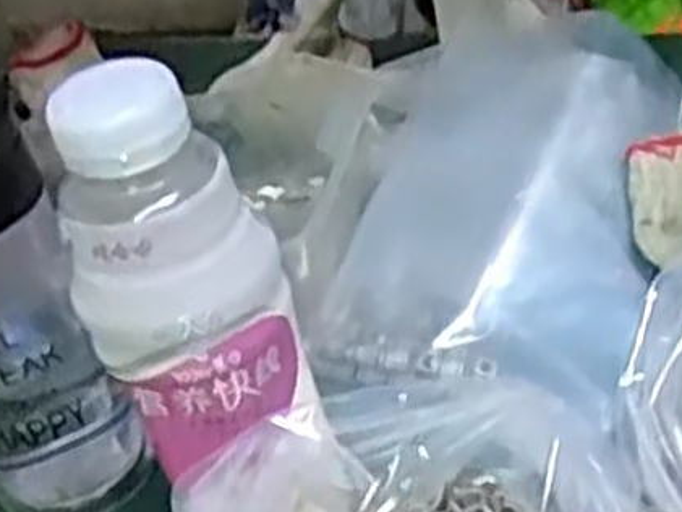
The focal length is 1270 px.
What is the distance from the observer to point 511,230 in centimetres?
57.7

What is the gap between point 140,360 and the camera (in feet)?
1.357

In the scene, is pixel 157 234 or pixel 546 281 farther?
pixel 546 281

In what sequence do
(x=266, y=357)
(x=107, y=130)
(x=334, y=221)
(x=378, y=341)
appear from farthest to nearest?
(x=334, y=221), (x=378, y=341), (x=266, y=357), (x=107, y=130)

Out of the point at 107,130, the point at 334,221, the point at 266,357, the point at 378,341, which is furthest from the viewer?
the point at 334,221

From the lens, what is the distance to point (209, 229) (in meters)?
0.406

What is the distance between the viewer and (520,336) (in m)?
0.536

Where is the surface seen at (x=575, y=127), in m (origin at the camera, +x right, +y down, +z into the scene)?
(0.110, -0.060, 0.594)

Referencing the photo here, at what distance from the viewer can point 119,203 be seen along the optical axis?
39.8cm

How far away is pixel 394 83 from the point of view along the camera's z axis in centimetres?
68.2

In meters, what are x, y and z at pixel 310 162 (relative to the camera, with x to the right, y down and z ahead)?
(-0.015, -0.048, 0.670)

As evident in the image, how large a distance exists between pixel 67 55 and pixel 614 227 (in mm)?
325

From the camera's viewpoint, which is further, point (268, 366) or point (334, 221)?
point (334, 221)

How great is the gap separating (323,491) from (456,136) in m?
0.253

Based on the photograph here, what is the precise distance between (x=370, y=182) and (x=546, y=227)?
109 millimetres

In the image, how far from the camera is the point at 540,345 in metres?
0.535

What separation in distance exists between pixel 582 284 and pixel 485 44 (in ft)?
0.486

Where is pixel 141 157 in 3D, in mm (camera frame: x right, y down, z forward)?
(-58, -29, 387)

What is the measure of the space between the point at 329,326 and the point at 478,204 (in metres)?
0.094

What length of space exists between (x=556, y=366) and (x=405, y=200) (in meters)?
0.130

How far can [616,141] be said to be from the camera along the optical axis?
593mm

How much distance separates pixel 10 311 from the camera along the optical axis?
521 millimetres

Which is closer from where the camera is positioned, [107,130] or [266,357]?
[107,130]
